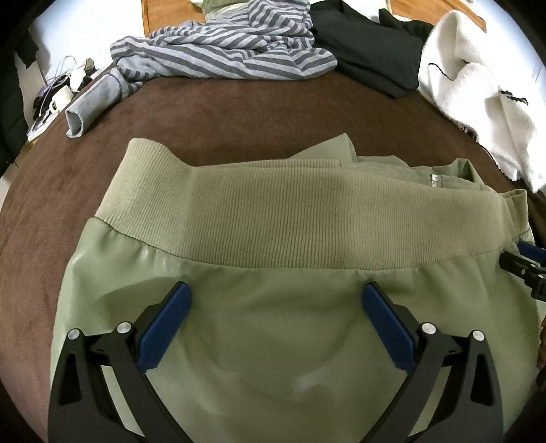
> Where in the image can you see the light green jacket?
[273, 324]
> Where in the image do you see the brown bed cover, and how far from the camera (in inches)?
[222, 112], 7.4 inches
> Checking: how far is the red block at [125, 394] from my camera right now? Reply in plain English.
This image doesn't seem to have a red block in it.
